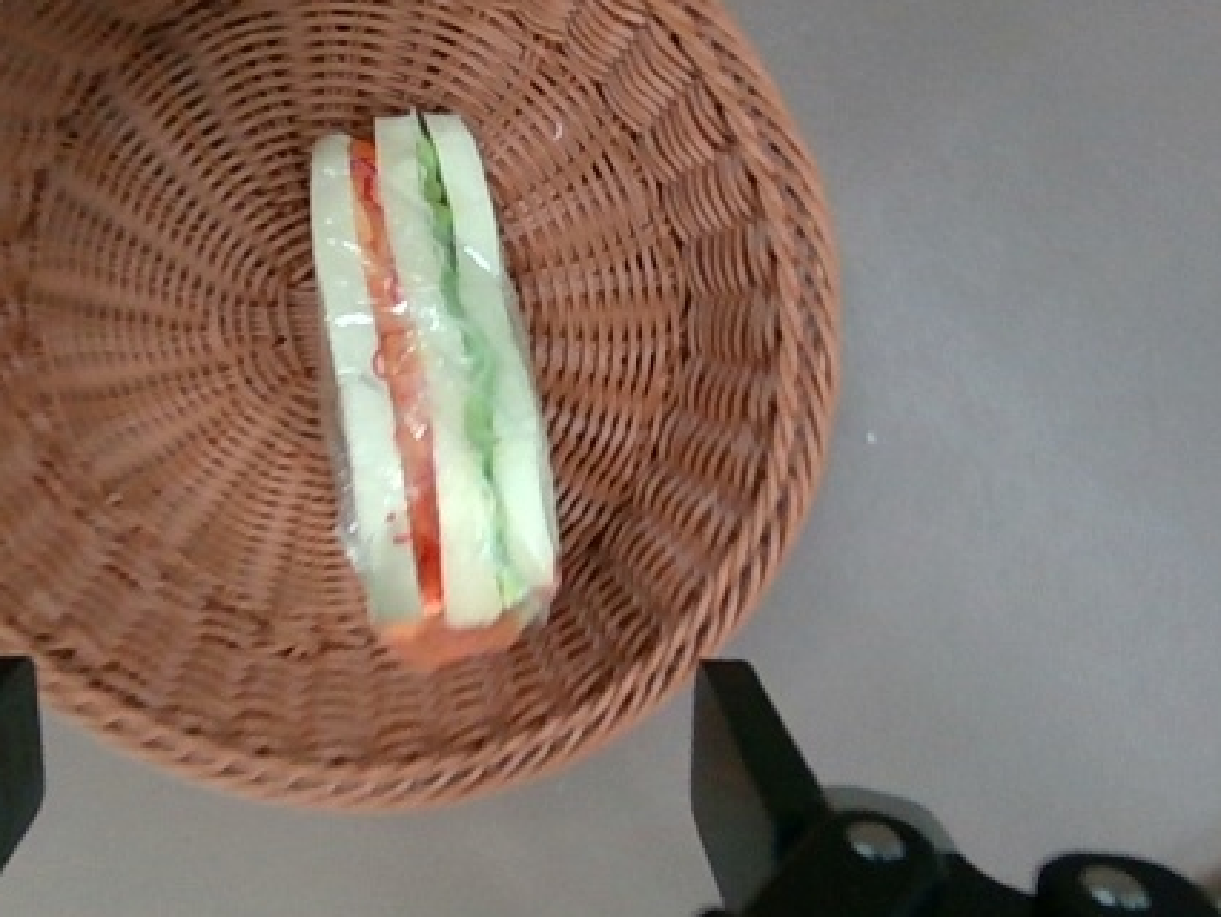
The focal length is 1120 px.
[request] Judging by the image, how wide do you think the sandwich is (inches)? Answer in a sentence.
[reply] I'd put it at 2.0 inches.
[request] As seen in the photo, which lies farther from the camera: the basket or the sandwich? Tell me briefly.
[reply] Farther: the basket
